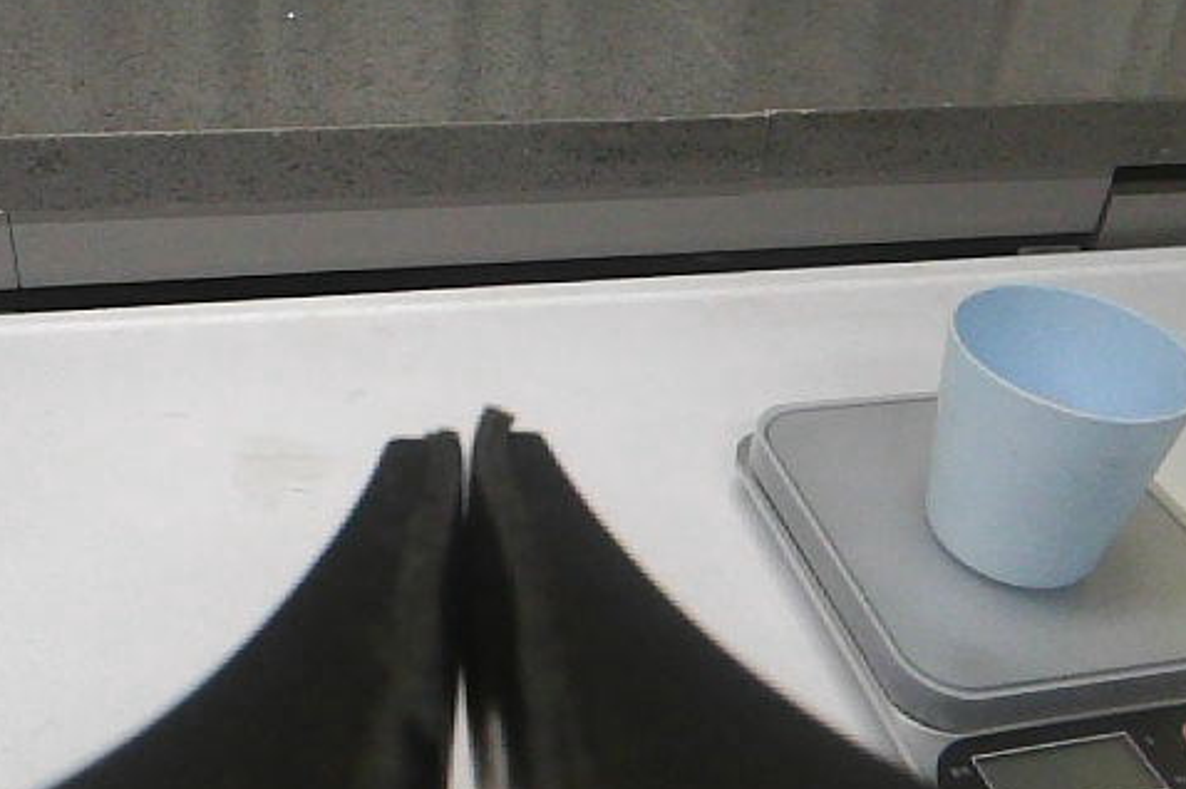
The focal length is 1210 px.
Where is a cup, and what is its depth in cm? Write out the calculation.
Pixel: (1075, 462)
Endpoints: (1028, 587), (1087, 293)
Apparent size = √((1087 - 1028)² + (587 - 293)²) = 300 px
Physical size ≈ 10.1 cm
Depth = focal length × physical size / apparent size = 1210 × 10.1 / 300 = 40.7 cm
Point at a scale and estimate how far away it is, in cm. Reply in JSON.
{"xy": [1087, 710], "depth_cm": 39.0}
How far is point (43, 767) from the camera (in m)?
0.39
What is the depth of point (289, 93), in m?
0.61
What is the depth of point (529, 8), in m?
0.74
